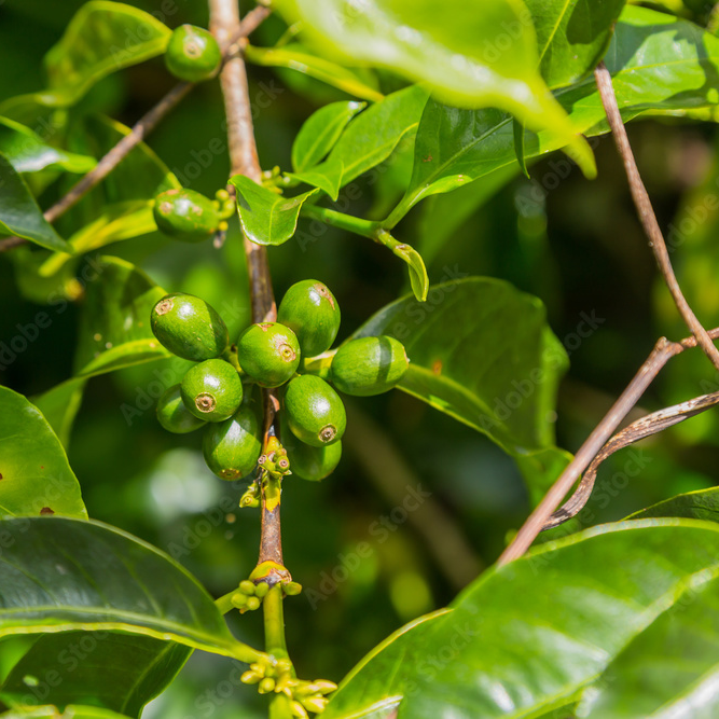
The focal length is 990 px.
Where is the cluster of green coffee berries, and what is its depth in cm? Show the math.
Position in the image: (270, 367)
Endpoints: (166, 390), (397, 382)
Apparent span = √((397 − 166)² + (390 − 382)²) = 231 px
Real span ≈ 4.0 cm
Depth = focal length × real span / apparent span = 990 × 4.0 / 231 = 17.1 cm
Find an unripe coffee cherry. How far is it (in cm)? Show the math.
Position in the image: (189, 327)
Endpoints: (154, 307), (225, 348)
Apparent span = √((225 − 154)² + (348 − 307)²) = 82 px
Real span ≈ 1.4 cm
Depth = focal length × real span / apparent span = 990 × 1.4 / 82 = 16.9 cm
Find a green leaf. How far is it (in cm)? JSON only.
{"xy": [43, 594], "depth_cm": 15.1}
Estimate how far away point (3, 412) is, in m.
0.171
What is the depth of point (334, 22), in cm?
10.9
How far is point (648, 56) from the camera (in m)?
0.187
